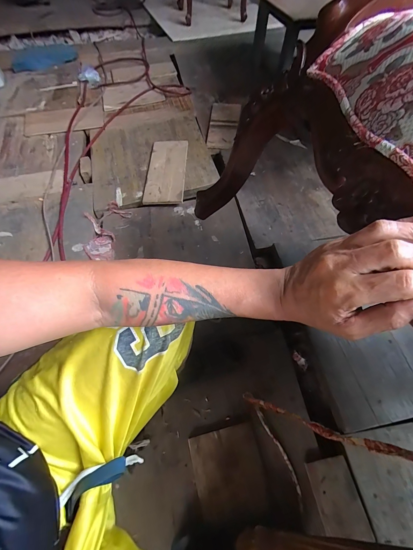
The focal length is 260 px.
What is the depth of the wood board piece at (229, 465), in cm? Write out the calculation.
Opposite edges: (218, 427), (240, 520)
True size ≈ 23.0 cm
Size in pixels = √((240 − 218)² + (520 − 427)²) = 96 px
Depth = focal length × true size ÷ size in pixels = 260 × 23.0 ÷ 96 = 62.3 cm
